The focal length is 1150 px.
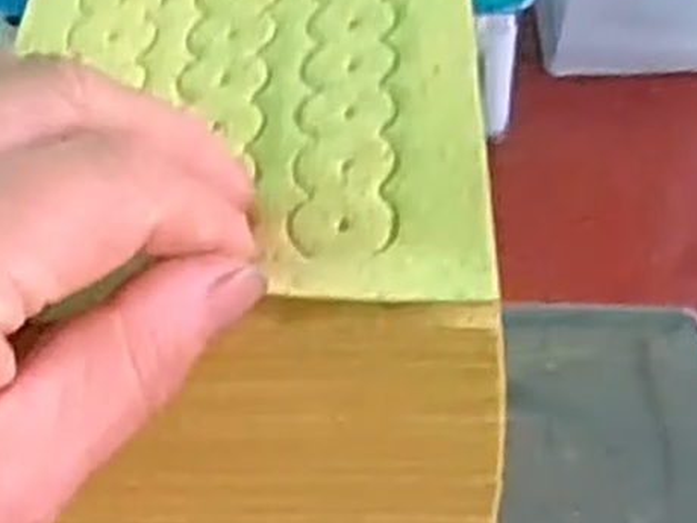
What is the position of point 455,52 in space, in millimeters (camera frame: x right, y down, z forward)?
(25, -49, 275)

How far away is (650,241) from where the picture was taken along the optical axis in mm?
664

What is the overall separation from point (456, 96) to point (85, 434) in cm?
12.0

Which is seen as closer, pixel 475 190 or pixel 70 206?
pixel 70 206

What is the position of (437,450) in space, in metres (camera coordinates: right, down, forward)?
(0.019, 0.041, 0.246)

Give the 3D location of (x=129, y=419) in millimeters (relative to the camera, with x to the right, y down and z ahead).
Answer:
(-38, 28, 198)

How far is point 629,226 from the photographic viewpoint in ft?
2.202

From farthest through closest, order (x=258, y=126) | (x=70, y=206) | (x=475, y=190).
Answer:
1. (x=258, y=126)
2. (x=475, y=190)
3. (x=70, y=206)

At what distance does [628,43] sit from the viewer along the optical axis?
0.737 m

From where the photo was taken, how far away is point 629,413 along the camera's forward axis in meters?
0.459

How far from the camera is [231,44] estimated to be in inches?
11.52

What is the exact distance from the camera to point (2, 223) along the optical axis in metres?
0.173

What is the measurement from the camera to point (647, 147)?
71.7 centimetres

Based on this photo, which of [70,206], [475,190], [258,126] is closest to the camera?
[70,206]

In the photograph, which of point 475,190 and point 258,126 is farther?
point 258,126

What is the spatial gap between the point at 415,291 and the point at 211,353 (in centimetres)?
4.2

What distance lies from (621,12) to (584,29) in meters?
0.025

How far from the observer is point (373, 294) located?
0.221 meters

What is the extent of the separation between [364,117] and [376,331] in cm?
6.1

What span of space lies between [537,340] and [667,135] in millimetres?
285

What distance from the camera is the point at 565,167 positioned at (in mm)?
700

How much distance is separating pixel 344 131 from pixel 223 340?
6.2 cm
